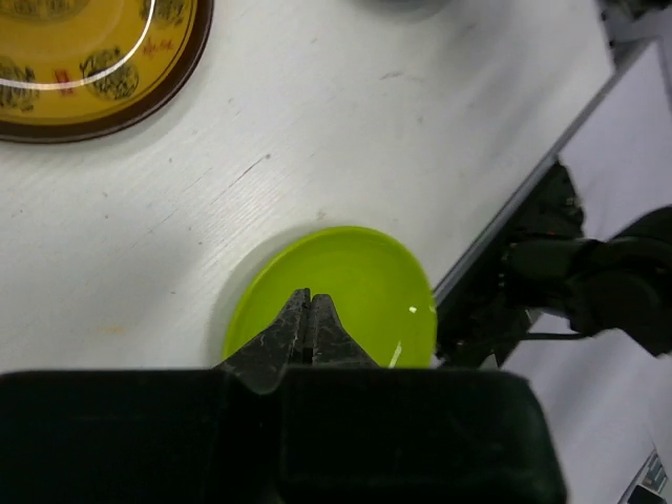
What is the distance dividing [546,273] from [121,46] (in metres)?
0.297

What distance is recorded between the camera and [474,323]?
33.0 centimetres

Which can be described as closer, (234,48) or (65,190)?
(65,190)

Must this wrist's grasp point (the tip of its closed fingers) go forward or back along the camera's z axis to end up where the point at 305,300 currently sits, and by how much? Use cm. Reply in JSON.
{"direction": "back", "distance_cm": 1.8}

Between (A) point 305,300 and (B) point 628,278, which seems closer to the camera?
(A) point 305,300

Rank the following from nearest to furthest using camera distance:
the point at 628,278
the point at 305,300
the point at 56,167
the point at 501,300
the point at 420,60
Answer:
the point at 305,300 < the point at 56,167 < the point at 628,278 < the point at 420,60 < the point at 501,300

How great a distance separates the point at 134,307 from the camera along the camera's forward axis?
0.674ft

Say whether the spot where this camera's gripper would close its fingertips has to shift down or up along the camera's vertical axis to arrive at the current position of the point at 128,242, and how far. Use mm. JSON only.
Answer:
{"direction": "up", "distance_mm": 24}

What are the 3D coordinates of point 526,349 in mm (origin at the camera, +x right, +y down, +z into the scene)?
(187, 88, 385)

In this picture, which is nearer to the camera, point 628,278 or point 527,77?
point 628,278

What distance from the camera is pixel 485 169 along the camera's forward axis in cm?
31.9

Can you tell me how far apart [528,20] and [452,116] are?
112mm

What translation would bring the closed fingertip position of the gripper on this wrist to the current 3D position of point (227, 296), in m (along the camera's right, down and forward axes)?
(-0.051, 0.006, 0.079)

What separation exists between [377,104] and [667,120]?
395 mm

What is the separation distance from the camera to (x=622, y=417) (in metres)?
0.512

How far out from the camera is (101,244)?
194 mm

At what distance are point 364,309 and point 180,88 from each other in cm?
16.9

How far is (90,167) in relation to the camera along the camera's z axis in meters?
0.187

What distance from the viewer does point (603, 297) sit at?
25.1 centimetres

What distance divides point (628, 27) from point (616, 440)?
18.77 inches

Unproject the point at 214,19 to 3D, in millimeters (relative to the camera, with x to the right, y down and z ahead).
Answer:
(-57, -118, 204)

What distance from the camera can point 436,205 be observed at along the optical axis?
298 millimetres

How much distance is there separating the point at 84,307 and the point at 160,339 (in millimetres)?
39

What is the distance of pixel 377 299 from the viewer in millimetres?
278

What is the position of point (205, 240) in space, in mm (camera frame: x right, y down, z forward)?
(-65, -8, 218)

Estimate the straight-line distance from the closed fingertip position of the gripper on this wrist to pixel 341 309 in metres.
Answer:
0.118

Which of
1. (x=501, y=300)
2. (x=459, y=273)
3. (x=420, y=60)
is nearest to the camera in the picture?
(x=420, y=60)
